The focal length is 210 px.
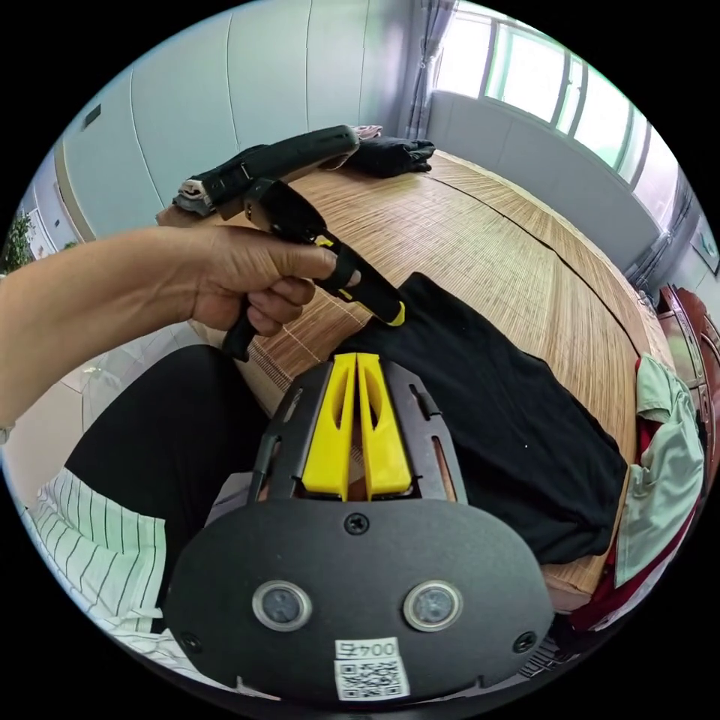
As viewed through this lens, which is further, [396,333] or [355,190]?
[355,190]

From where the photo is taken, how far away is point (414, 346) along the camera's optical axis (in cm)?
30.1

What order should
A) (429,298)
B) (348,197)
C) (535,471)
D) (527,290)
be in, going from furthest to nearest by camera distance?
1. (348,197)
2. (527,290)
3. (429,298)
4. (535,471)

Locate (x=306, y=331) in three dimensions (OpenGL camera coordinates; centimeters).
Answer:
(-8.1, 5.5, -32.3)

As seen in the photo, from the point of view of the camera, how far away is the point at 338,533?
43 millimetres

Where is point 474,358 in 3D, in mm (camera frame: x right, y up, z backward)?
(180, 14, -296)

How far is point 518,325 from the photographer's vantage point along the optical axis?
368mm

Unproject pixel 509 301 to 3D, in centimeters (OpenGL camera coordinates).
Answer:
(35.1, 15.2, -39.8)

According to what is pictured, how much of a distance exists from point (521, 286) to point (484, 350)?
320 mm

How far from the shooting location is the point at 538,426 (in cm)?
24.9

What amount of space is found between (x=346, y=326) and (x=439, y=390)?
0.172 metres

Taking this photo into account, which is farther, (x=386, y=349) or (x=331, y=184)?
(x=331, y=184)

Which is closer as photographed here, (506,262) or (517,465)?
(517,465)

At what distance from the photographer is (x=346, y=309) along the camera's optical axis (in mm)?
344

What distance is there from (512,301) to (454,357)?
0.278m

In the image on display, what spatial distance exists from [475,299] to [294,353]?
372mm

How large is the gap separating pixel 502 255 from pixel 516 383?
442 mm

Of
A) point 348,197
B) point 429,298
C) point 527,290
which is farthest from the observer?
point 348,197

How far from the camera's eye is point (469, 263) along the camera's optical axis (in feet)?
1.440

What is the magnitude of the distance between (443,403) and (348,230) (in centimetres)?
45.5

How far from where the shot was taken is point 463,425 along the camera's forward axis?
0.817ft

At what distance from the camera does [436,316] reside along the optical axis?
32.6 cm

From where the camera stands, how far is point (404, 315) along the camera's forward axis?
32.5cm
